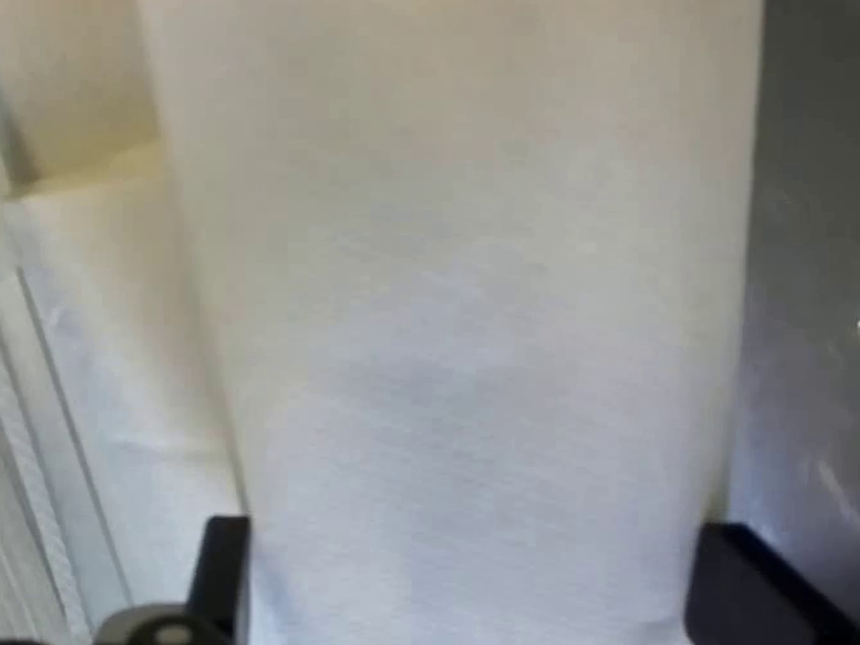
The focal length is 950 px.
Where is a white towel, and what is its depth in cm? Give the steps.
Pixel: (481, 383)
Endpoints: (224, 382), (732, 382)
Apparent span = 732 - 224 = 508 px
True span ≈ 7.8 cm
Distance = focal length * true span / apparent span = 950 * 7.8 / 508 = 14.6 cm
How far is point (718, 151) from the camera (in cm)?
12.9
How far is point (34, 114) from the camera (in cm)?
14.4
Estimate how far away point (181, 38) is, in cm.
12.1
